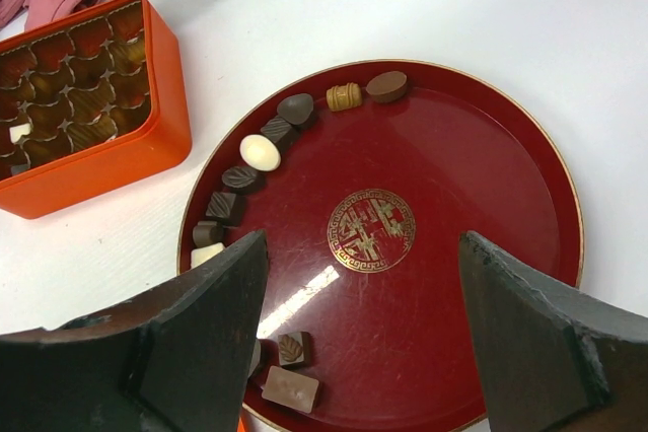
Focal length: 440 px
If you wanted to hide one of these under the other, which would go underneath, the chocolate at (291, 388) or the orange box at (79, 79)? The chocolate.
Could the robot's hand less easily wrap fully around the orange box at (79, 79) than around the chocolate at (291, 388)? Yes.
